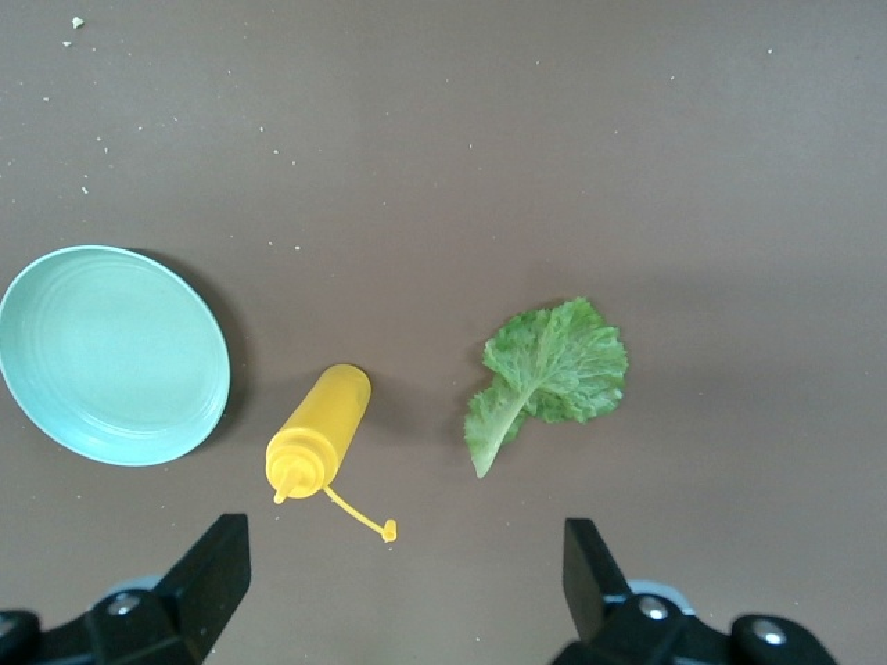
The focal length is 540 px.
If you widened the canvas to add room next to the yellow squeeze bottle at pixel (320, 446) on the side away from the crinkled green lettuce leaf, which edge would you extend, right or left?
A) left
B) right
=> A
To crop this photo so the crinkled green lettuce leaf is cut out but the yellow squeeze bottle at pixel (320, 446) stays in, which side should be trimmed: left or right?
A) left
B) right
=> B
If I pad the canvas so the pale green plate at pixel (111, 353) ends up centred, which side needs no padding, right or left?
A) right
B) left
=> A
